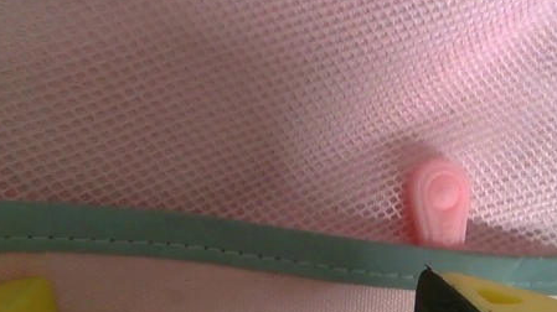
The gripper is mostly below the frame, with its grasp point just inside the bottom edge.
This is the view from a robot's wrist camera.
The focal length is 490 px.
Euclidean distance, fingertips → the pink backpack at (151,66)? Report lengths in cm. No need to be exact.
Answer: 5cm.
